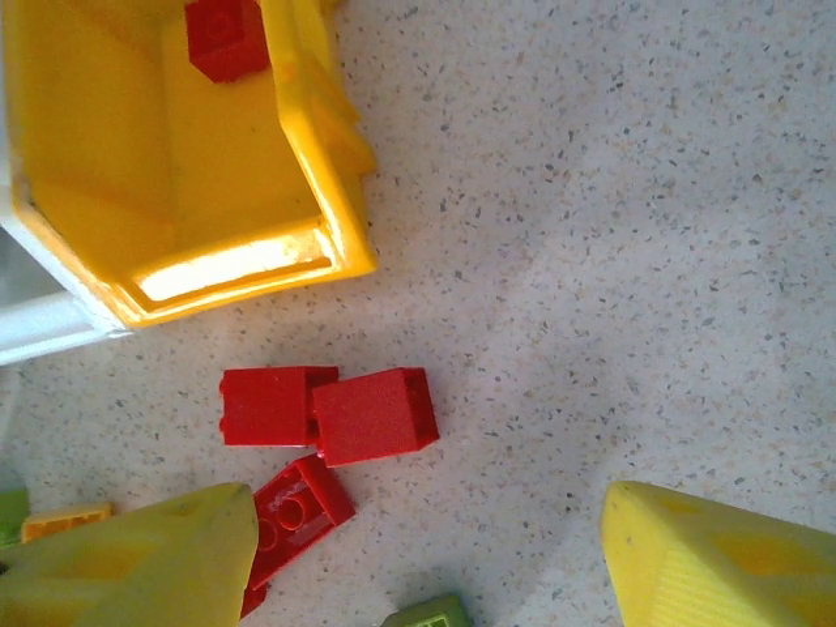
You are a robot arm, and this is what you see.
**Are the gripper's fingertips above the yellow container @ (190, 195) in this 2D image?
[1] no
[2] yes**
1

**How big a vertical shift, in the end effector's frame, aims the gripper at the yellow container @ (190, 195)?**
Up: 0.6 inches

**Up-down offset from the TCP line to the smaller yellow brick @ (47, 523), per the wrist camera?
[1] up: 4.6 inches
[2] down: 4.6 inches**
2

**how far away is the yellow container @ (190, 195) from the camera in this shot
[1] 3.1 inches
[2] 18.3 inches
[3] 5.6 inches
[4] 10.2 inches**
4

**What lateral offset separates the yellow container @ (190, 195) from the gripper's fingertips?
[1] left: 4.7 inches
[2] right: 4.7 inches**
1

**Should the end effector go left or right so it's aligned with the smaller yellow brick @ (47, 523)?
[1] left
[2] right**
1

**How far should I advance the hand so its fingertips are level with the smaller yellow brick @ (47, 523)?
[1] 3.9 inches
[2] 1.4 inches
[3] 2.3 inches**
1

